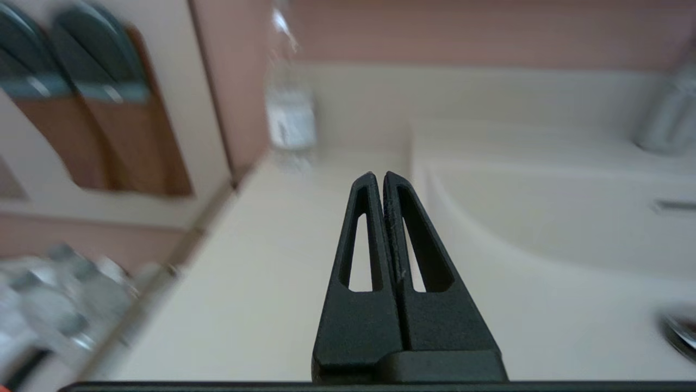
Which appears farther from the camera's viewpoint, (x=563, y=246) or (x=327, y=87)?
(x=327, y=87)

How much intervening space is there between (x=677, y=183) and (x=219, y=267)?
1.639 ft

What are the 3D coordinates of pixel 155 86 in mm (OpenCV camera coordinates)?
(-301, -178, 549)

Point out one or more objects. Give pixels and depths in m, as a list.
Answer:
- counter [261,282]: 0.357 m
- basin [544,228]: 0.421 m

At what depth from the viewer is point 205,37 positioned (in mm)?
505

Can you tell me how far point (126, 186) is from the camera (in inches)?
26.50

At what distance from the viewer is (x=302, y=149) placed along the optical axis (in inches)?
20.21

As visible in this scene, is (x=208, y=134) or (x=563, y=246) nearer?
(x=563, y=246)

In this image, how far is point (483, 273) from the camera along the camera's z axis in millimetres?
412

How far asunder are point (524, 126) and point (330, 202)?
290 mm

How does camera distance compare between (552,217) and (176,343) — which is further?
(552,217)

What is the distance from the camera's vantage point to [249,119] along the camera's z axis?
1.865ft

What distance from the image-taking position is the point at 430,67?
481 mm

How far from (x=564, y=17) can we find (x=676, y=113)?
6.63 inches

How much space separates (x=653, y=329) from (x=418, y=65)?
40.9 cm

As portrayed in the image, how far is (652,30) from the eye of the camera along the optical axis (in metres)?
0.420

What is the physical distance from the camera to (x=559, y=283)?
416 mm

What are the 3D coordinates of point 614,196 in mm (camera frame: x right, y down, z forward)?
(299, -5, 395)
